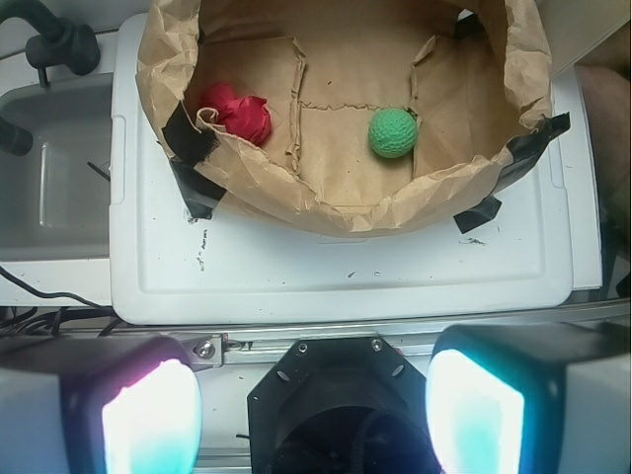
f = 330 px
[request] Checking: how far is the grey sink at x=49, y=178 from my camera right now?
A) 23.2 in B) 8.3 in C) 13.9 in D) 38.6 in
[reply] C
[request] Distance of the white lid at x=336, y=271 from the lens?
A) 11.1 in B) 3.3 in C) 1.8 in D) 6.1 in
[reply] A
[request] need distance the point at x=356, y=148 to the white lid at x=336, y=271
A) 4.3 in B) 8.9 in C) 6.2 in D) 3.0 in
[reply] A
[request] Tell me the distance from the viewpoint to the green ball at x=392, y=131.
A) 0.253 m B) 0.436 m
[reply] A
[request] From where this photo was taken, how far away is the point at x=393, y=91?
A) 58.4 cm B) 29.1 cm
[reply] B
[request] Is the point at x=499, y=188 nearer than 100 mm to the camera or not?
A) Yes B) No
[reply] B
